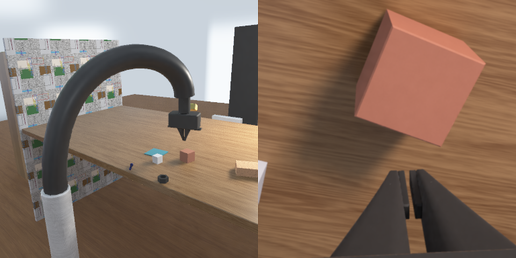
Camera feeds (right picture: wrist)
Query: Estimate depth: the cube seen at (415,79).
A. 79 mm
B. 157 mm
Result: B
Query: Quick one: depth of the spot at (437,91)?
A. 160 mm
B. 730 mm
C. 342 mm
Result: A
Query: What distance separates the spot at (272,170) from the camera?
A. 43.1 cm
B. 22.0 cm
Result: B
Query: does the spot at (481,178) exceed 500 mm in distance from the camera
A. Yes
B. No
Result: B
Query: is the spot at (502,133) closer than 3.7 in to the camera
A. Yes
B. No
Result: B
